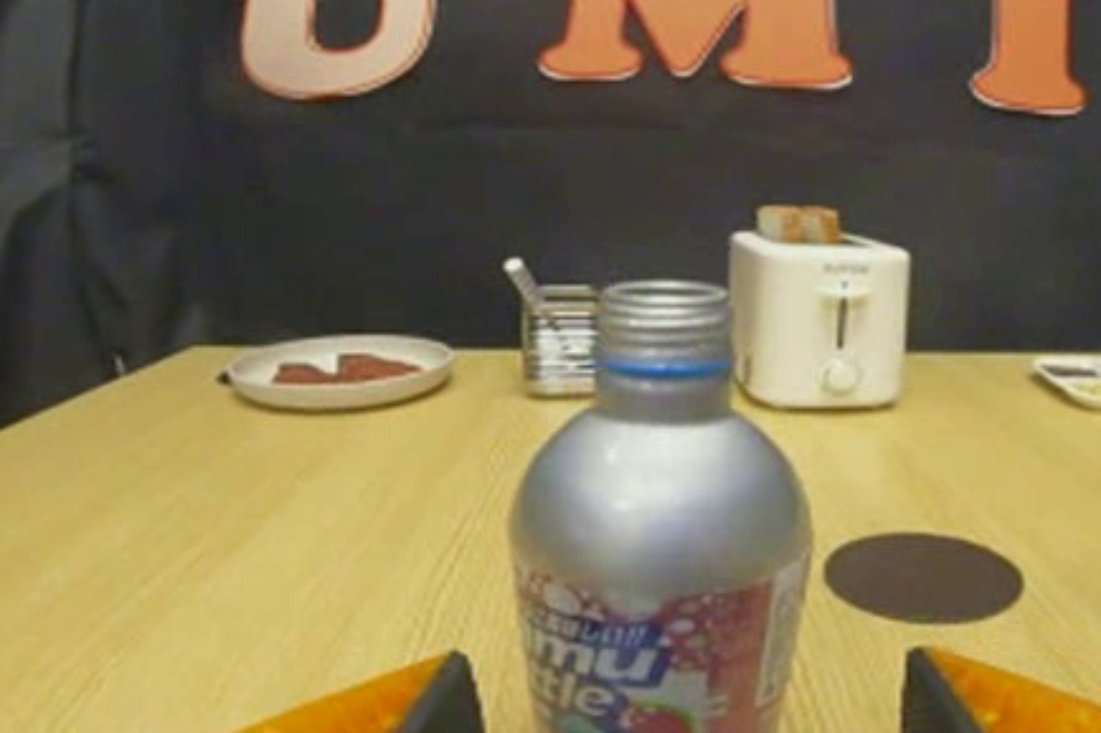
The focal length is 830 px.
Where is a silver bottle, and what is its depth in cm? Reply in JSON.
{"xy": [658, 577], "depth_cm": 16.0}
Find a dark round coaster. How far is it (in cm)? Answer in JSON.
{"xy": [922, 579], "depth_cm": 34.9}
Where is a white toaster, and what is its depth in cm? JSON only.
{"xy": [823, 315], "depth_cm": 61.0}
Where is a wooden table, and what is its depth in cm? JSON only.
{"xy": [92, 577], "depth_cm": 33.1}
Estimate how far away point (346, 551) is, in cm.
38.2
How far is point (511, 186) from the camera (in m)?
0.802
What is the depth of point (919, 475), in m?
0.483
